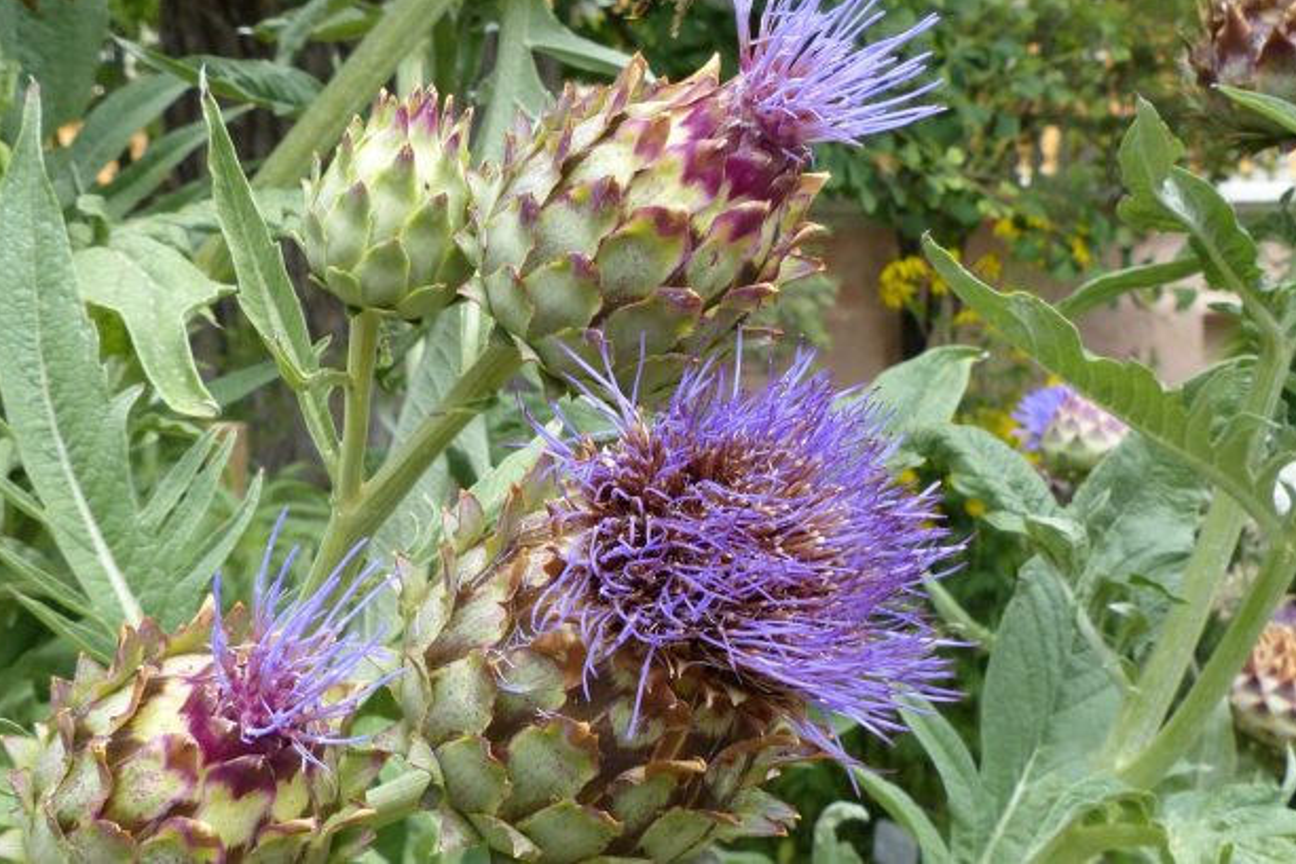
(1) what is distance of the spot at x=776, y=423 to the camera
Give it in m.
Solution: That's 0.458 m.
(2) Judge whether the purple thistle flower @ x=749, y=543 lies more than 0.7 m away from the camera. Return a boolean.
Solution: False
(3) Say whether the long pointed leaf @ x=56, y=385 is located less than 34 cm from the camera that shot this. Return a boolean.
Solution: False
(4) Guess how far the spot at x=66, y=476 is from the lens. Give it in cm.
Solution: I'd estimate 46.8 cm.
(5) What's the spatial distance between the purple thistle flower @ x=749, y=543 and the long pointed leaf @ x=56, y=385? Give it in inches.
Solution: Around 5.0 in.
